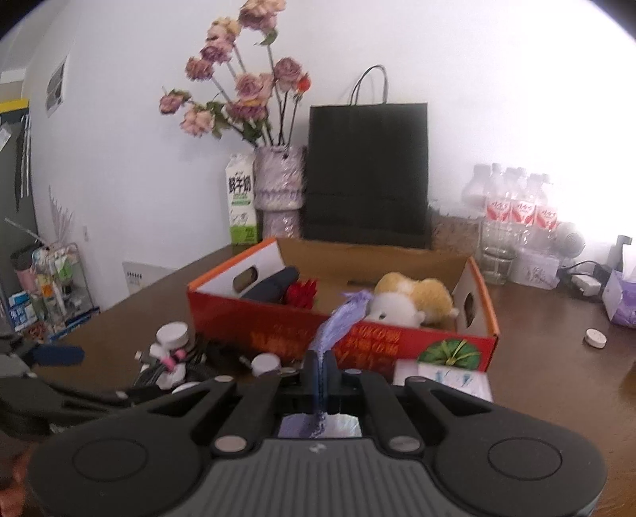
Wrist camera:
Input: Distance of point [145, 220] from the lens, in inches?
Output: 39.4
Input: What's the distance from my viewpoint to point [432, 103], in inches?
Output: 21.0
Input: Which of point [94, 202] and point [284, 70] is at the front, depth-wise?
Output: point [284, 70]
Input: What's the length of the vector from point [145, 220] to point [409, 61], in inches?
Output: 41.3
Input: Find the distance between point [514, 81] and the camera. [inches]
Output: 16.9
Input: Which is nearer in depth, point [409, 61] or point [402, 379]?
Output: point [402, 379]
